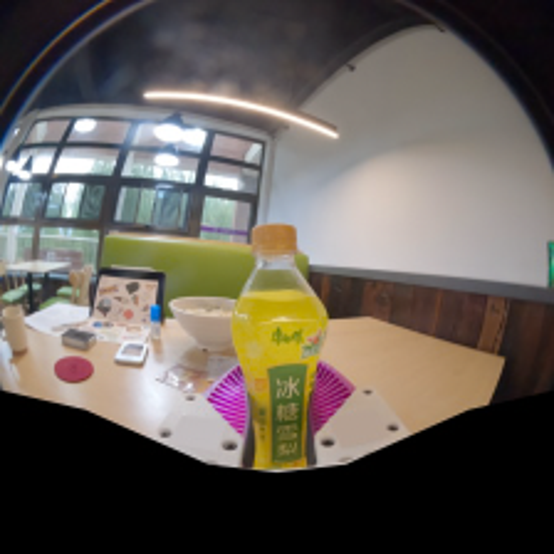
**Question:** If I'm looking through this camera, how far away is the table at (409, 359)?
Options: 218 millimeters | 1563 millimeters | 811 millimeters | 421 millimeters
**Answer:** 421 millimeters

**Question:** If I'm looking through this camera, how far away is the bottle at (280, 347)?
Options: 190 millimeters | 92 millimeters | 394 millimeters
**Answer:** 92 millimeters

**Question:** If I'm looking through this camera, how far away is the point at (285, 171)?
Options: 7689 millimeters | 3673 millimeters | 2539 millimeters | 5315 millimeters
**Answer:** 2539 millimeters

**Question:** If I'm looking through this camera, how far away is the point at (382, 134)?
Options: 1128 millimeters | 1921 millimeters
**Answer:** 1128 millimeters

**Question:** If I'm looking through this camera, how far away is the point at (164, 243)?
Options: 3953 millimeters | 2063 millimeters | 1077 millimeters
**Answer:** 1077 millimeters

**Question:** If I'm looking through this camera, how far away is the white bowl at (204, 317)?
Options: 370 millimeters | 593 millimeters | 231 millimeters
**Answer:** 370 millimeters

